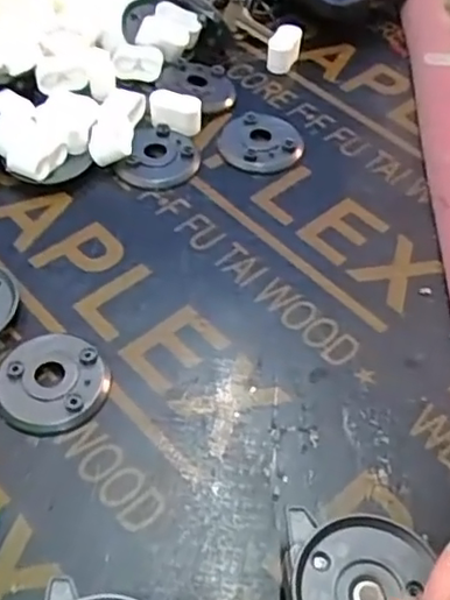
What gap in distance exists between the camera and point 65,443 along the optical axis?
0.791 feet

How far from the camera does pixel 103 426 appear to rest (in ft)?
0.80

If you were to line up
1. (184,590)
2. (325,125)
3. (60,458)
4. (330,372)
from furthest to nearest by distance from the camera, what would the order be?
(325,125) > (330,372) > (60,458) > (184,590)

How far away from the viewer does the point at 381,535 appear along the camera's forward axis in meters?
0.20

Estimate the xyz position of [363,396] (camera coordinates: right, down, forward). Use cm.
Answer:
(5.2, 3.6, 25.8)

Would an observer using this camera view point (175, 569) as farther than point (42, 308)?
No

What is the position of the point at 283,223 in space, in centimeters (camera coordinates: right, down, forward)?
(2.7, -3.5, 31.4)

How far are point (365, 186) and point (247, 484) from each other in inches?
6.40

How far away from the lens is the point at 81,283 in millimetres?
286

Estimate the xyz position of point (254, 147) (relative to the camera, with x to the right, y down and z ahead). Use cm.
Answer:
(1.4, -7.4, 33.7)

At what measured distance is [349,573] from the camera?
0.19m

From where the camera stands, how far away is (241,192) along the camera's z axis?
325 millimetres

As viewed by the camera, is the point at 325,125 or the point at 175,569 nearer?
the point at 175,569

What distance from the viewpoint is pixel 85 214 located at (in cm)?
31.0

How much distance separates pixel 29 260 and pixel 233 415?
11.3 centimetres

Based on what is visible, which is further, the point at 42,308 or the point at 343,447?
the point at 42,308

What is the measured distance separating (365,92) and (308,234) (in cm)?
11.5

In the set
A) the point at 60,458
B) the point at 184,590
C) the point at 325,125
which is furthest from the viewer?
the point at 325,125

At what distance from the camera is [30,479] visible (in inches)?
9.18

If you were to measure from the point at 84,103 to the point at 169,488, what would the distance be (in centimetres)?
19.8

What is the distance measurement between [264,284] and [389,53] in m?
0.20

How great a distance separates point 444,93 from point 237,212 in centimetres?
14.0

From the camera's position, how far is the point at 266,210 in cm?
31.9
